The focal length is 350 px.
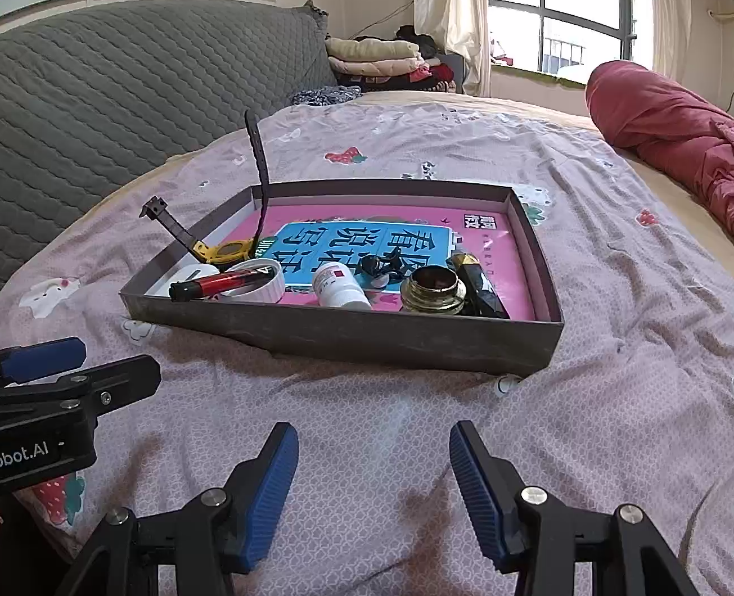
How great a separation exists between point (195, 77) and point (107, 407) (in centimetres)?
108.0

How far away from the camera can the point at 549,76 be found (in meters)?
2.092

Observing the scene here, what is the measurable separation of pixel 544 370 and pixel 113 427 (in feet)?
0.854

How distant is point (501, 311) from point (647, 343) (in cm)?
14.2

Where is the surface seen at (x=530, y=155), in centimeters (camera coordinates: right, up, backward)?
(29.0, 26.6, -53.8)

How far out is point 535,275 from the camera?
0.221 meters

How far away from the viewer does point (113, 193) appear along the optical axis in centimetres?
59.3

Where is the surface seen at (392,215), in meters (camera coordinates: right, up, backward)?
(0.025, 0.085, -0.346)

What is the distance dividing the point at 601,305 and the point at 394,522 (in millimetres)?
218

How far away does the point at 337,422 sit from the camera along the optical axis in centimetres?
17.2

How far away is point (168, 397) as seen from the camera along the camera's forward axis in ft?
0.610

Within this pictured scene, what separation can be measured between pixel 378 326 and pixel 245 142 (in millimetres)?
673

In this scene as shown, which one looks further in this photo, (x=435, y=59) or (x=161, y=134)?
(x=435, y=59)

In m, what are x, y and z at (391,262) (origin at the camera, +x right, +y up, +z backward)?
(0.017, 0.025, -0.240)

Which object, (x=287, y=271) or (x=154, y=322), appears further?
(x=287, y=271)

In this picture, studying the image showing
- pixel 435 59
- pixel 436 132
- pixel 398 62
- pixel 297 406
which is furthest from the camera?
pixel 435 59

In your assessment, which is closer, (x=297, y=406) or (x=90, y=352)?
(x=297, y=406)

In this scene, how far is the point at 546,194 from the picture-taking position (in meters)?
0.407

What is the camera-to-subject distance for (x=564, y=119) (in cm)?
111.6

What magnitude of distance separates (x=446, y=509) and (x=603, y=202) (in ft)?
1.534

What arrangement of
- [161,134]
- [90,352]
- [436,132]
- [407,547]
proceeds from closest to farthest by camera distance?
[407,547]
[90,352]
[436,132]
[161,134]

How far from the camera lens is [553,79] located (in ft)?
6.865

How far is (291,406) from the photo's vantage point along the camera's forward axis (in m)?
0.182
